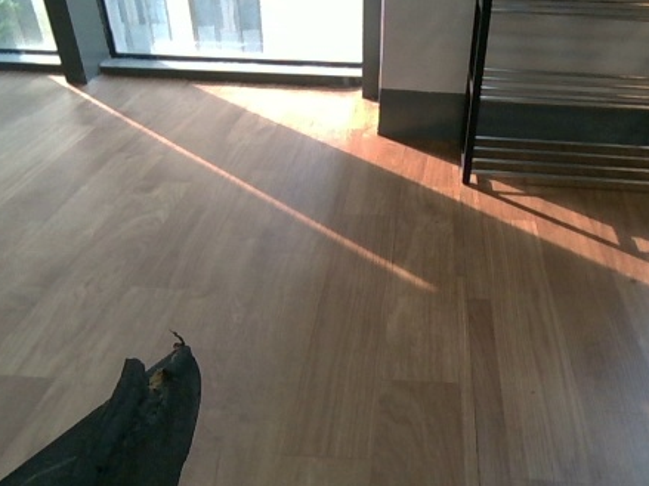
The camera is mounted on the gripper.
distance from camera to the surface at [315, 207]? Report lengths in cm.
110.1

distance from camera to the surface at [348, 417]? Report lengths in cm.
70.0

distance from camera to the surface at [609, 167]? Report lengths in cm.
119.9

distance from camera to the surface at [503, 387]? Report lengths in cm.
72.2

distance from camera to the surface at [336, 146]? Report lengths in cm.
132.5

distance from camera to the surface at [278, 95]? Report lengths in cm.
159.7

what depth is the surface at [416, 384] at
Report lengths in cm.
73.5

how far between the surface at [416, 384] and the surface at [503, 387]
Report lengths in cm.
10.9

